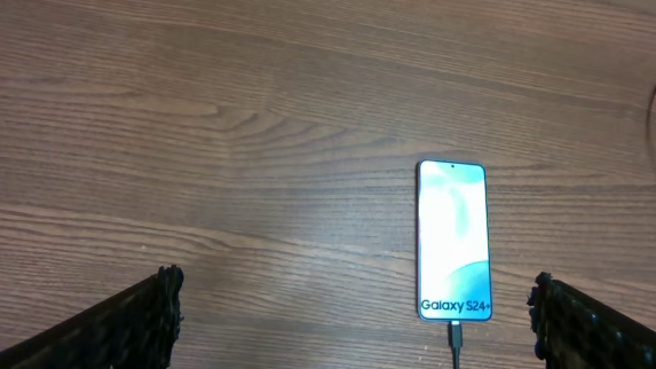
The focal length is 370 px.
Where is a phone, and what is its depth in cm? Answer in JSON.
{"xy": [455, 269], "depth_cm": 36.5}
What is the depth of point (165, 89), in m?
0.371
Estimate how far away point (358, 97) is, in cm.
40.7
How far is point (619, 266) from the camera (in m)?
0.407
